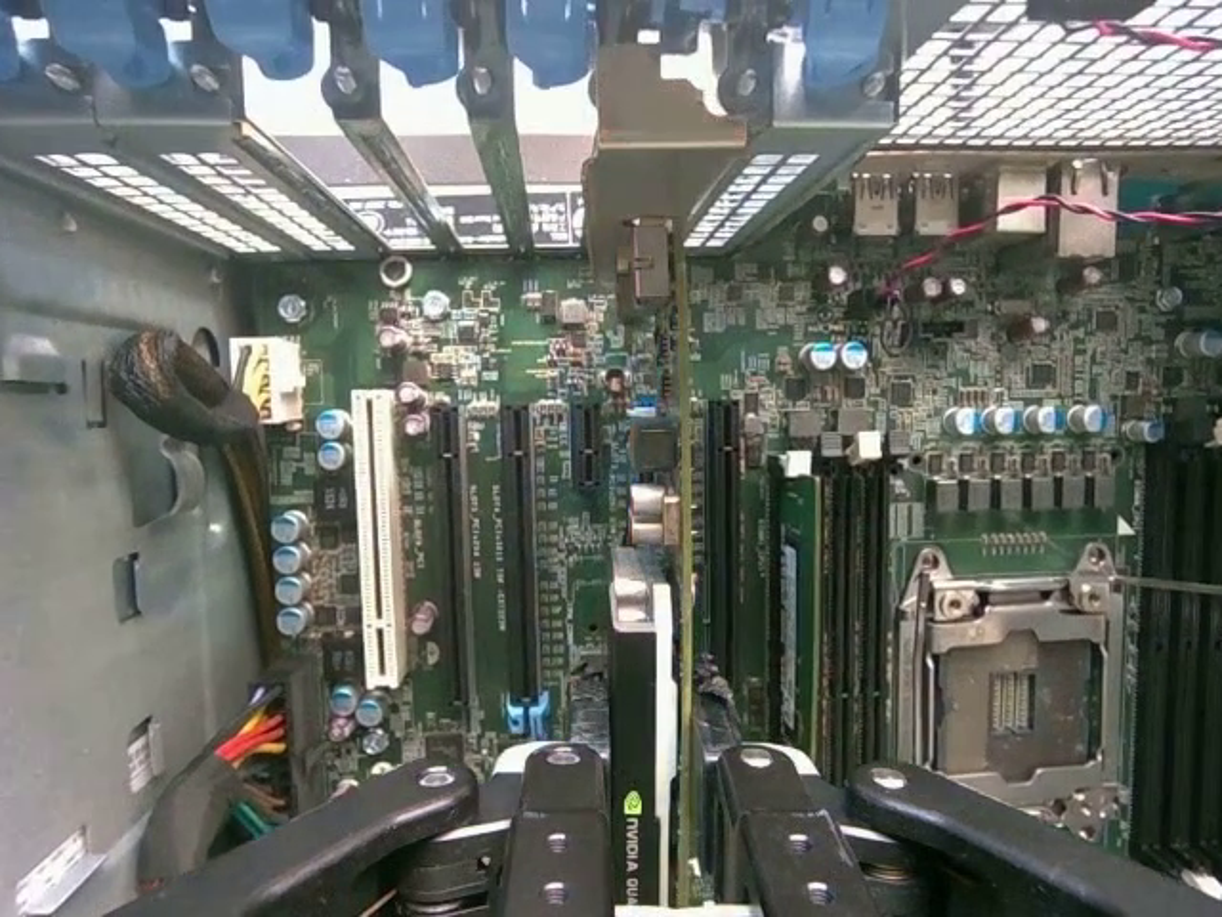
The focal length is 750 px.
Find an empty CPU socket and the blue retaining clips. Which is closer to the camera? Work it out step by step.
Empty CPU socket: at (1014, 698), depth: about 24.2 cm
Blue retaining clips: at (552, 39), depth: about 10.4 cm
Comparison: 10.4 < 24.2
Answer: blue retaining clips
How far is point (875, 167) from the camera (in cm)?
20.3
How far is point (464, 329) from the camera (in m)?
0.222
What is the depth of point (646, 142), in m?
0.117
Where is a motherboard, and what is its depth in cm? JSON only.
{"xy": [571, 365], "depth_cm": 22.5}
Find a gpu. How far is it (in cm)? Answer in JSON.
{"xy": [644, 669], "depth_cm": 12.4}
